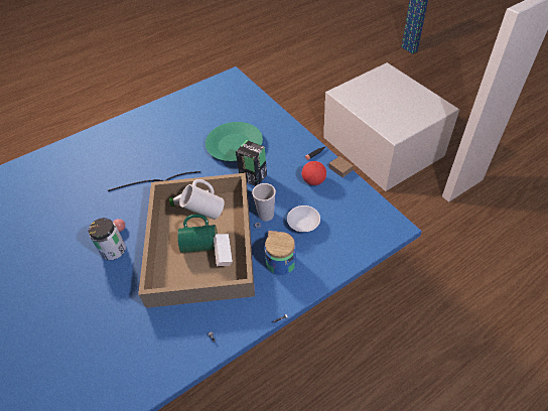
From where the picture was taken, the bowl at (x=303, y=219) is about 5 ft away.
The cup at (x=266, y=206) lies at roughly 4 ft from the camera.
By my estimate, the surface at (x=107, y=225) is 4 ft from the camera.
The distance from the camera to the box at (x=340, y=166) is 5 ft.
The z-distance from the camera to the surface at (x=237, y=259) is 4 ft.
Relative to the camera, the surface at (x=237, y=179) sits at a depth of 5 ft.
A straight line from the cup at (x=266, y=206) to the box at (x=340, y=166) would be 1 ft long.
The depth at the surface at (x=272, y=307) is 4 ft.
